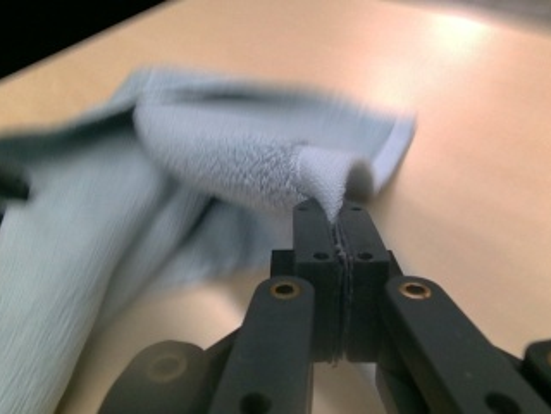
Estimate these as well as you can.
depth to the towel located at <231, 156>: 186 mm
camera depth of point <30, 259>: 231 mm
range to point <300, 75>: 363 mm
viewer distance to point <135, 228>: 237 mm
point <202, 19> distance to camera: 498 mm
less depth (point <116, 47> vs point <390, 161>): point <390, 161>
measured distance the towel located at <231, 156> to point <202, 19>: 390 mm
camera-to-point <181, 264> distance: 241 mm
